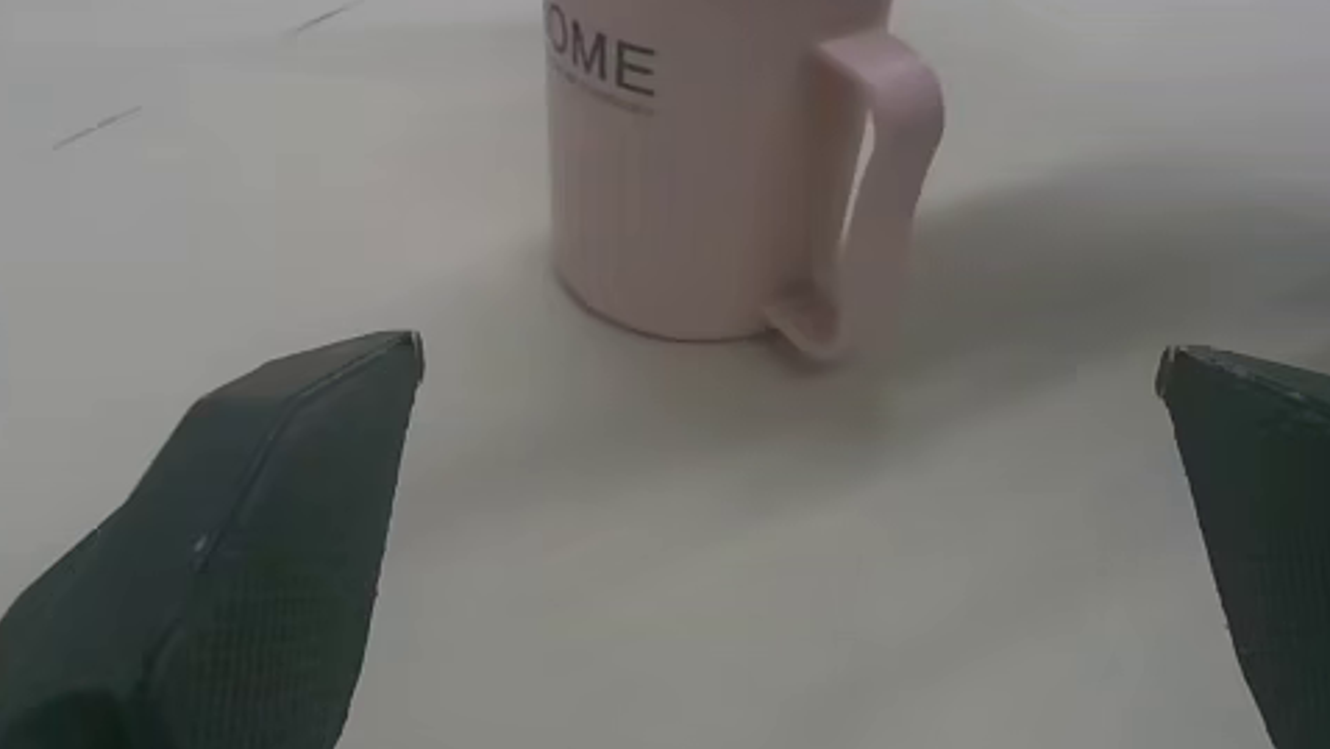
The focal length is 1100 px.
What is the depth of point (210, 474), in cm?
6.8
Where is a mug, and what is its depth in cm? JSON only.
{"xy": [724, 54], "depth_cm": 21.1}
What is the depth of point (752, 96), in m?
0.217
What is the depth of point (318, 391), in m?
0.079
